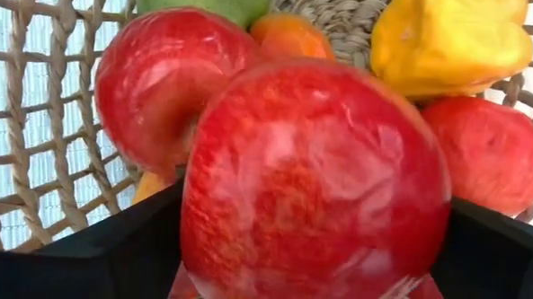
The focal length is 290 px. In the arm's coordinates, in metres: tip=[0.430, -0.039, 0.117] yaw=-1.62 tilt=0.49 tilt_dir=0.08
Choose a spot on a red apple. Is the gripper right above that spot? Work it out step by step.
Red apple: pixel (315, 182)
Going straight down, the gripper lands at: (303, 188)
Error right in the image ≈ 0.002 m
Error up in the image ≈ 0.002 m
Image right, in the arm's axes = (cos(yaw), sin(yaw)) = (cos(-1.62), sin(-1.62)) = (-0.049, -0.999)
Image up, in the arm's axes = (-sin(yaw), cos(yaw)) = (0.999, -0.049)
Move = error right * image right + error up * image up = 0.002 * (-0.049, -0.999) + 0.002 * (0.999, -0.049) = (0.002, -0.002) m
New position = tip + move = (0.430, -0.039) + (0.002, -0.002) = (0.432, -0.041) m
Length of the move = sqrt(0.002^2 + (-0.002)^2) = 0.003 m
Lined up (within 0.02 m)? 0.003 < 0.02, so yes
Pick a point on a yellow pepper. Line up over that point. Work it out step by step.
Yellow pepper: pixel (451, 34)
Going straight down, the gripper lands at: (303, 188)
Error right in the image ≈ 0.079 m
Error up in the image ≈ 0.078 m
Image right, in the arm's axes = (cos(yaw), sin(yaw)) = (cos(-1.62), sin(-1.62)) = (-0.049, -0.999)
Image up, in the arm's axes = (-sin(yaw), cos(yaw)) = (0.999, -0.049)
Move = error right * image right + error up * image up = 0.079 * (-0.049, -0.999) + 0.078 * (0.999, -0.049) = (0.074, -0.083) m
New position = tip + move = (0.430, -0.039) + (0.074, -0.083) = (0.504, -0.122) m
Length of the move = sqrt(0.074^2 + (-0.083)^2) = 0.111 m
Lined up before the move (within 0.02 m)? 0.111 >= 0.02, so no
